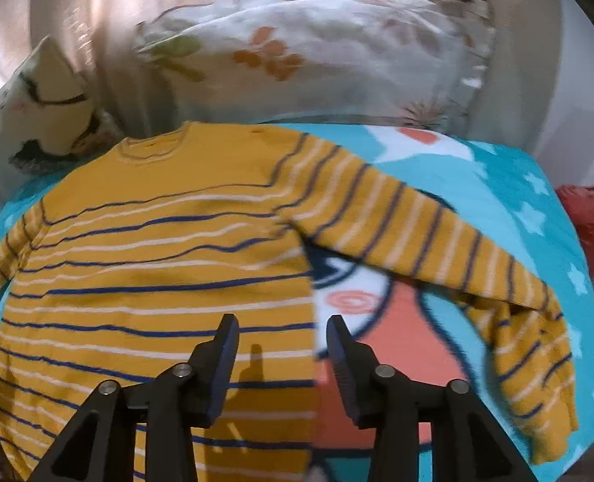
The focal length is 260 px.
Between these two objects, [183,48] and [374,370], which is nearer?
[374,370]

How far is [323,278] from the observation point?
0.678ft

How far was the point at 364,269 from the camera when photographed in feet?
0.689

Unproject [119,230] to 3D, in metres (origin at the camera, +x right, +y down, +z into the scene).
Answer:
(-0.190, -0.013, 0.231)

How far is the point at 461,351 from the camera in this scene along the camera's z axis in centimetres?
16.2

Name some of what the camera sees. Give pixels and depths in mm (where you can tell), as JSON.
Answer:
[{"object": "floral pillow", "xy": [315, 44], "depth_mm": 237}, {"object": "turquoise star-patterned blanket", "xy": [509, 183]}, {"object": "small mustard-yellow sweater", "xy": [151, 267], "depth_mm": 195}, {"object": "smaller printed cushion", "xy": [42, 107]}, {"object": "red bag", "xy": [593, 216]}]

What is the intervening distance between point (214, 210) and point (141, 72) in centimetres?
29.5

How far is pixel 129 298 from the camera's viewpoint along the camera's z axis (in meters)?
0.190

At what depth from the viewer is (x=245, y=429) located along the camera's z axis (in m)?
0.135

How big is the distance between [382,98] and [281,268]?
26.5 centimetres

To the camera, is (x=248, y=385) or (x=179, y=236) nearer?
(x=248, y=385)

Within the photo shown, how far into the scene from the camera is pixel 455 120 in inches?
12.53

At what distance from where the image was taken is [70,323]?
173 millimetres

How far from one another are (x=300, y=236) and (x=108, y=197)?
253 mm

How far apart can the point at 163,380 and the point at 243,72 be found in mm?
329

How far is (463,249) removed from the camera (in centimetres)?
18.8

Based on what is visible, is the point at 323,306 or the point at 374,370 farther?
the point at 323,306

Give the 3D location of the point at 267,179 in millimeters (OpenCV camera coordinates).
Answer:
(-30, -64, 262)
